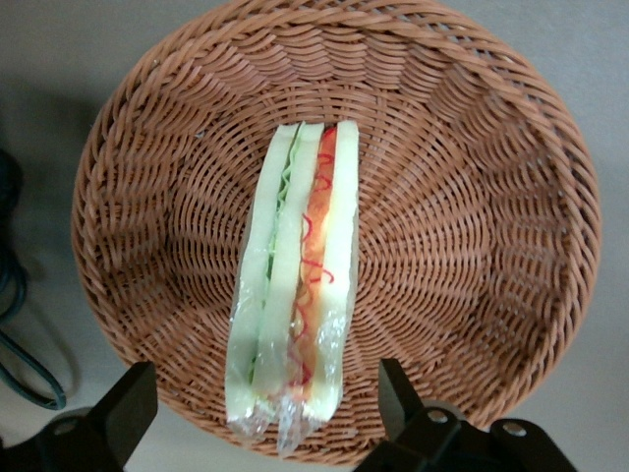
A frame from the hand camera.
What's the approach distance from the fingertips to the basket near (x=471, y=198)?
0.081 m

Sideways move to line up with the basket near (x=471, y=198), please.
right by 0.107 m

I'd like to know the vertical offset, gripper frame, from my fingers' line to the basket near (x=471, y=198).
up by 0.066 m

